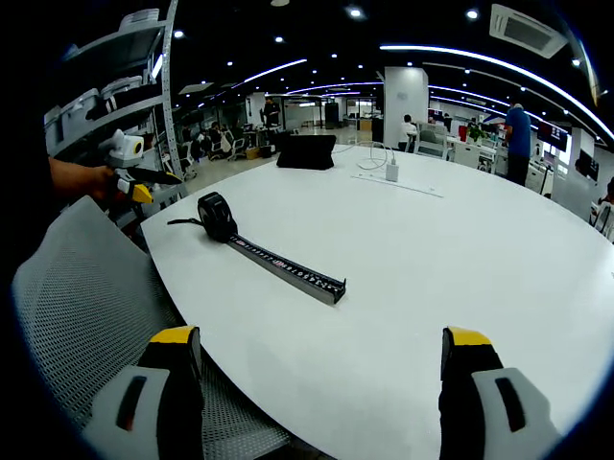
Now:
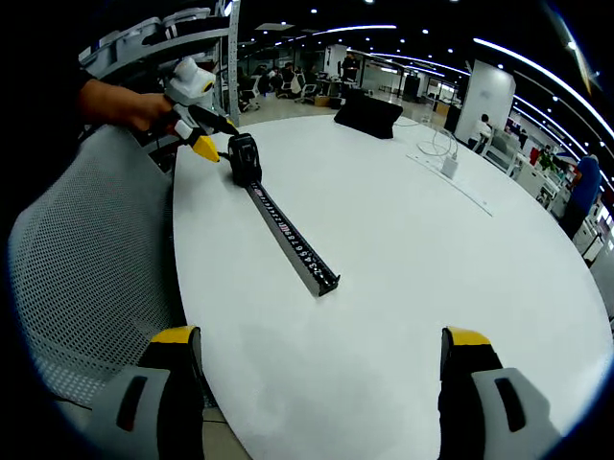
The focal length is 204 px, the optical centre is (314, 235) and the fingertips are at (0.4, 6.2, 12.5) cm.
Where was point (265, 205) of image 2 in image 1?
[251, 251]
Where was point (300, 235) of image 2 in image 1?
[296, 263]
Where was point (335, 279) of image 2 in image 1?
[342, 284]
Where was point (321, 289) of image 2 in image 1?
[335, 297]
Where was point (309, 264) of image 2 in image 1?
[315, 282]
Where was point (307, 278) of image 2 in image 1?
[317, 293]
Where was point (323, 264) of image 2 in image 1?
[327, 278]
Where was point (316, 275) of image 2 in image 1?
[325, 288]
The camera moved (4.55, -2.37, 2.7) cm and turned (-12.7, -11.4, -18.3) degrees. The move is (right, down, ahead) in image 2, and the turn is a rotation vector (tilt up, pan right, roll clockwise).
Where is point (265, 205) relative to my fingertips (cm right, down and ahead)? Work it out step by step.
Same point in image 1: (251, 251)
Lens distortion: small
Without the rotation = (251, 251) rotated by (12.7, 11.4, 18.3) degrees = (298, 193)
Shift in x = 298 - 265 = 33 px
Pixels from centre = 298 - 314 = -16 px
Depth = (focal length * move right - pixels from centre * move ahead) / shift = (204 * 4.55 - (-16) * 2.7) / 33 = (928.2 - (-43.2)) / 33 = 971.4 / 33 = 29.4 cm
Right of the camera: about -7.3 cm
Down from the camera: about -4.4 cm
From the fingertips = (right, down, depth) - fingertips = (-7.3, -4.4, 29.4) - (0.4, 6.2, 12.5) = (-7.7, -10.6, 16.9) cm
If I closed now, would that point be between the fingertips? no
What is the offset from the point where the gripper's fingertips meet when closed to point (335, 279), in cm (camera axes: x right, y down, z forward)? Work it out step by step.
Same point in image 1: (342, 284)
Lens distortion: small
Without the rotation = (342, 284) rotated by (12.7, 11.4, 18.3) degrees = (373, 252)
Shift in x = 373 - 335 = 38 px
Pixels from centre = 373 - 314 = 59 px
Depth = (focal length * move right - pixels from centre * move ahead) / shift = (204 * 4.55 - 59 * 2.7) / 38 = (928.2 - 159.3) / 38 = 768.9 / 38 = 20.2 cm
Right of the camera = (x - centre x) * depth / focal length = (335 - 314) * 20.2 / 204 = 2.1 cm
Down from the camera = (y - centre y) * depth / focal length = (279 - 235) * 20.2 / 204 = 4.4 cm
From the fingertips = (right, down, depth) - fingertips = (2.1, 4.4, 20.2) - (0.4, 6.2, 12.5) = (1.7, -1.8, 7.7) cm
If I closed now, would that point be between the fingertips? no
